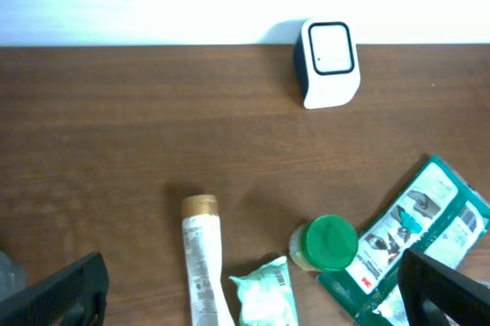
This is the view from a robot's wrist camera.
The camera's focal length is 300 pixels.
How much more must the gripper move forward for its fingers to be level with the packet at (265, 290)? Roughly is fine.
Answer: 19 centimetres in the pointing direction.
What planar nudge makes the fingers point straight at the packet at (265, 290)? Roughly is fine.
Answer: The offset is 1 centimetre to the right and 23 centimetres down.
